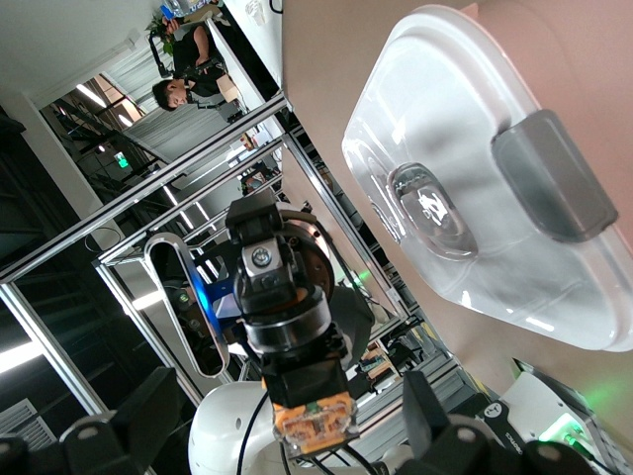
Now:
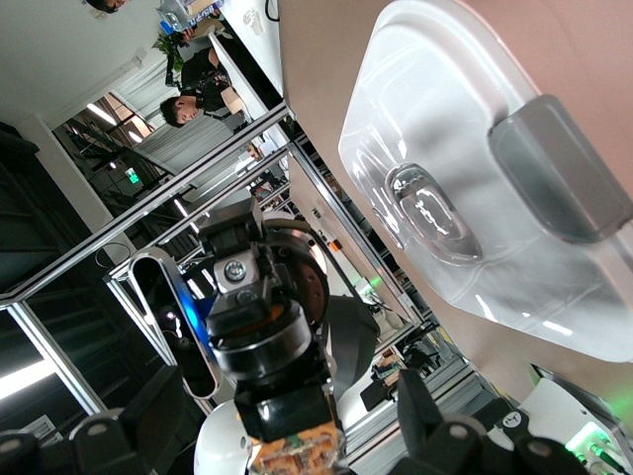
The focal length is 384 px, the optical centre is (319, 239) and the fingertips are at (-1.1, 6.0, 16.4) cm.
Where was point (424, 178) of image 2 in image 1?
[427, 177]
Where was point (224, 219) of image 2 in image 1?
[250, 209]
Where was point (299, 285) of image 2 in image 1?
[308, 273]
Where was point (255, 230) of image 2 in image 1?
[278, 220]
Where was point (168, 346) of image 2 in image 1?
[177, 327]
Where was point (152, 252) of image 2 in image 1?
[168, 237]
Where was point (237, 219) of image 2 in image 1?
[263, 210]
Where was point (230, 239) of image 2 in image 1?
[256, 228]
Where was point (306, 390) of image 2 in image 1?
[327, 363]
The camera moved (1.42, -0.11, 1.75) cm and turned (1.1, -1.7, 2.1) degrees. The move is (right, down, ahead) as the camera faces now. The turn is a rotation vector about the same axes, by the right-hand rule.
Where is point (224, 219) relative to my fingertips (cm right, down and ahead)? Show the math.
Same point in image 1: (250, 209)
Lens distortion: small
With the camera's turn undone = (250, 209) rotated by (-1.1, 1.7, -2.1) degrees = (261, 219)
Parallax in x = 261 - 224 = 37 px
Pixels from centre = 261 - 319 = -58 px
Depth = (focal length × move right - pixels from centre × move ahead) / parallax = (384 × 1.42 - (-58) × 1.75) / 37 = (545.28 - (-101.5)) / 37 = 646.78 / 37 = 17.5 cm
Right of the camera = (x - centre x) × depth / focal length = (224 - 319) × 17.5 / 384 = -4.3 cm
Down from the camera = (y - centre y) × depth / focal length = (219 - 239) × 17.5 / 384 = -0.9 cm
Offset = (right, down, depth) - fingertips = (-4.3, -0.9, 17.5) - (-1.1, 6.0, 16.4) = (-3.2, -6.9, 1.1) cm
Is that point where the fingertips would close? no
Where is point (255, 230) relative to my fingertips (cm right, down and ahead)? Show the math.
Same point in image 1: (278, 220)
Lens distortion: small
With the camera's turn undone = (278, 220) rotated by (-1.1, 1.7, -2.1) degrees = (289, 229)
Parallax in x = 289 - 255 = 34 px
Pixels from centre = 289 - 319 = -30 px
Depth = (focal length × move right - pixels from centre × move ahead) / parallax = (384 × 1.42 - (-30) × 1.75) / 34 = (545.28 - (-52.5)) / 34 = 597.78 / 34 = 17.6 cm
Right of the camera = (x - centre x) × depth / focal length = (255 - 319) × 17.6 / 384 = -2.9 cm
Down from the camera = (y - centre y) × depth / focal length = (230 - 239) × 17.6 / 384 = -0.4 cm
Offset = (right, down, depth) - fingertips = (-2.9, -0.4, 17.6) - (-1.1, 6.0, 16.4) = (-1.8, -6.4, 1.2) cm
Is that point where the fingertips would close? no
